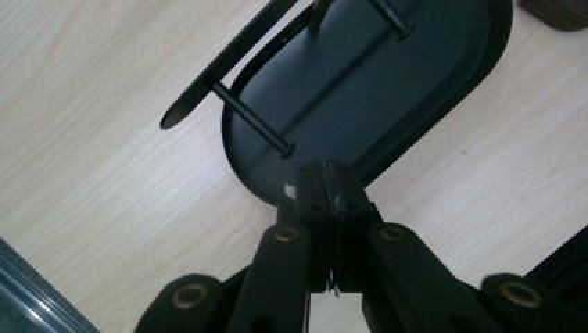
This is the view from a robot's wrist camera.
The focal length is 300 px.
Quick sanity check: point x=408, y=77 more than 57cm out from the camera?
No

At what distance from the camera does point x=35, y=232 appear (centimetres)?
29.6cm

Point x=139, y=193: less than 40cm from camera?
Yes

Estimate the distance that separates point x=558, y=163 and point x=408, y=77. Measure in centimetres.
18.4cm

